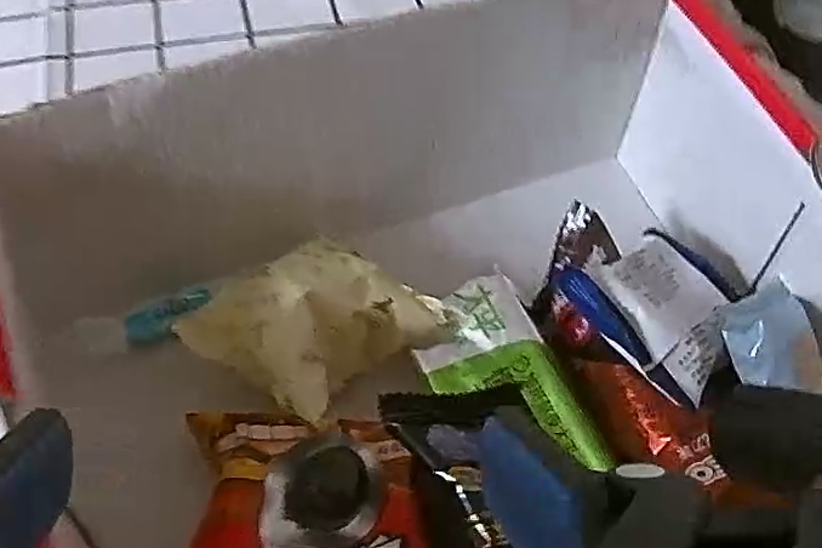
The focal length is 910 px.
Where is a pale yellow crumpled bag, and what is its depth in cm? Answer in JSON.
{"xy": [300, 321], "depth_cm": 30.4}
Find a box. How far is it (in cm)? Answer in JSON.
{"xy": [674, 118], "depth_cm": 35.4}
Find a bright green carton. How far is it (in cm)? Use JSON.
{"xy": [517, 371], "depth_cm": 30.7}
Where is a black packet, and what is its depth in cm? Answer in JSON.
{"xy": [457, 529], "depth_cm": 25.8}
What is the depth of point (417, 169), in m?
0.367
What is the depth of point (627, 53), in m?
0.356
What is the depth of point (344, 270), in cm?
32.2
